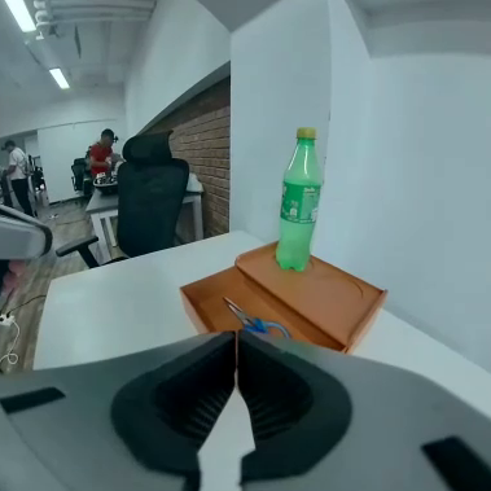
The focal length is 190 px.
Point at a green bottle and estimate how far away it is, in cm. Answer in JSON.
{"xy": [302, 179], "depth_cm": 27.2}
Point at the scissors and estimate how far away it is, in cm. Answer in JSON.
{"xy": [255, 324], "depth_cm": 29.8}
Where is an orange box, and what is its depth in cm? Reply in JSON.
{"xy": [324, 306], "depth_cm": 26.0}
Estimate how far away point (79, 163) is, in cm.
342.2
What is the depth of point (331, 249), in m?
0.50
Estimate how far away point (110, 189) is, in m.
1.32
